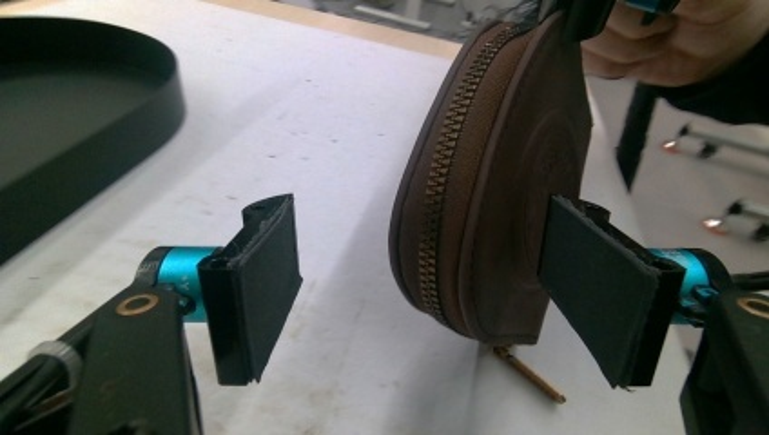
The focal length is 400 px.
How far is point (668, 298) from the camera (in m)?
0.068
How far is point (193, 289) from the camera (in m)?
0.077
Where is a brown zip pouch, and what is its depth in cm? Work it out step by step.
Pixel: (501, 149)
Edges: (450, 327), (535, 27)
Apparent size = √((535 − 450)² + (327 − 27)²) = 312 px
Real size ≈ 8.3 cm
Depth = focal length × real size / apparent size = 400 × 8.3 / 312 = 10.6 cm
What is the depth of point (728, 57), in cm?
21.3
